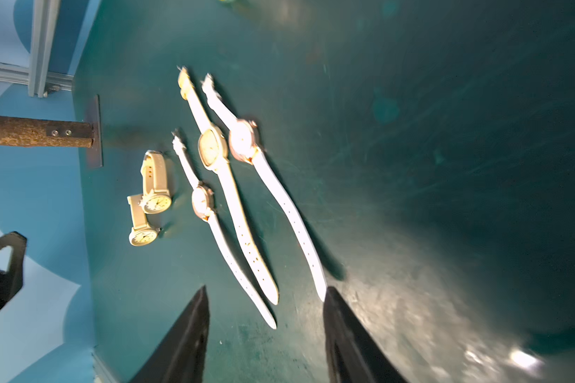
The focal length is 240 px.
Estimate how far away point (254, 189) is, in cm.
19.6
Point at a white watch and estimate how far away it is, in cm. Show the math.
Pixel: (201, 195)
Edges: (173, 140), (250, 298)
Size in the image = sqrt((250 - 173)^2 + (298 - 140)^2) = 176 px
Actual size ≈ 17.6 cm
Depth = focal length * actual size / size in the image = 240 * 17.6 / 176 = 24.0 cm
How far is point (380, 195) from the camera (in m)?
0.130
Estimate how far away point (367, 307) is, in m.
0.136
